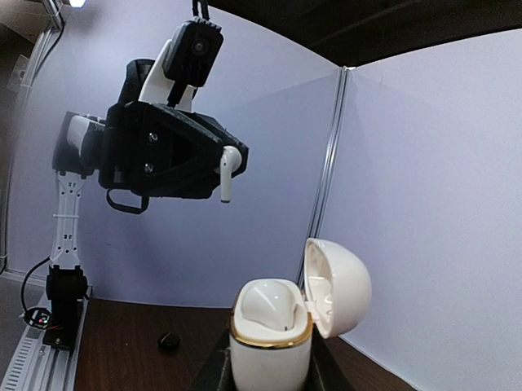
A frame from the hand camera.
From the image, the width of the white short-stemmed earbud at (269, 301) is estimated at 1.5 centimetres.
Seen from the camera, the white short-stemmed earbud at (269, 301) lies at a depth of 7.1 centimetres.
